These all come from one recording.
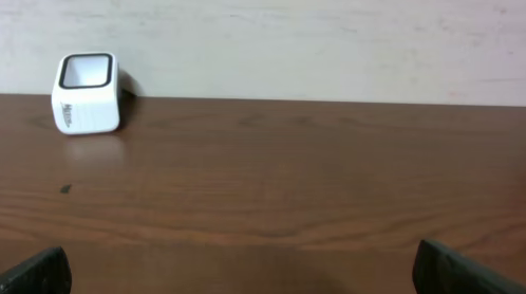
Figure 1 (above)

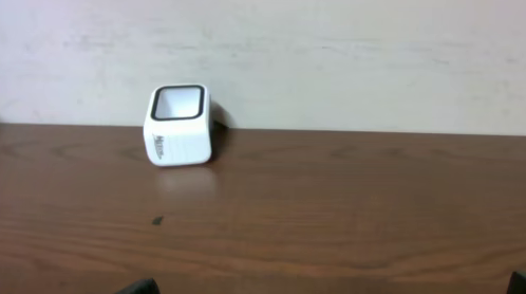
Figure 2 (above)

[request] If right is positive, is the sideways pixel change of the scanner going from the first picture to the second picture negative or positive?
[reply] Positive.
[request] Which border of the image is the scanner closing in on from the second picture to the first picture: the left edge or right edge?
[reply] Left edge.
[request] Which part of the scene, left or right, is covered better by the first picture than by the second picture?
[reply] Right.
